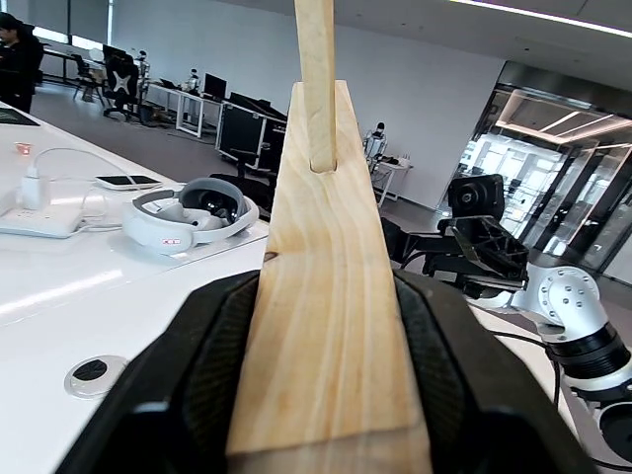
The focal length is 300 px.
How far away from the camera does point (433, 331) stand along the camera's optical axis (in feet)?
0.211

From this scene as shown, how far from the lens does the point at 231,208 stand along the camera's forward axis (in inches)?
28.84

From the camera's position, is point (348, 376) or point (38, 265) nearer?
point (348, 376)

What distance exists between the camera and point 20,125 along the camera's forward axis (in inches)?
40.23

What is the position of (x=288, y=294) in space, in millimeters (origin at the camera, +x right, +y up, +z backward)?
(-9, -10, -80)

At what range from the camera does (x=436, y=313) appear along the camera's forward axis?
0.066m

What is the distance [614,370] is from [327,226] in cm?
35.8

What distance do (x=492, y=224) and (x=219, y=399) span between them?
0.780ft

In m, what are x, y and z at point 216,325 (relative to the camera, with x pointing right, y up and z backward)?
(-0.023, -0.015, -0.065)

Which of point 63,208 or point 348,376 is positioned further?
point 63,208

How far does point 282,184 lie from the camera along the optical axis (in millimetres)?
113

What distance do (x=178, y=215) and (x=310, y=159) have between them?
0.617 m

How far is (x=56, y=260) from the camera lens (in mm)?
465

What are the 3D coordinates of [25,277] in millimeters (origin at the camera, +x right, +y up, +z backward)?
(-414, -27, -413)

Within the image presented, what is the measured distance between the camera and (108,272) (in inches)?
18.65

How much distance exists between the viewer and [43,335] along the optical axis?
1.113 ft

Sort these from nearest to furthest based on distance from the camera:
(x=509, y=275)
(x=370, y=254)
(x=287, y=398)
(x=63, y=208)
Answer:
1. (x=287, y=398)
2. (x=370, y=254)
3. (x=509, y=275)
4. (x=63, y=208)

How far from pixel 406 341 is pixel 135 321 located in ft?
1.403

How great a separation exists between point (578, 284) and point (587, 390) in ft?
0.359

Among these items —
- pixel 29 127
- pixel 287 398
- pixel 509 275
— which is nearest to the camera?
pixel 287 398

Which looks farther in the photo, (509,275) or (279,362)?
(509,275)

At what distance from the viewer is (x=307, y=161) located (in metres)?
0.120

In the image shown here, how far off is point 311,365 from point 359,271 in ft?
0.103
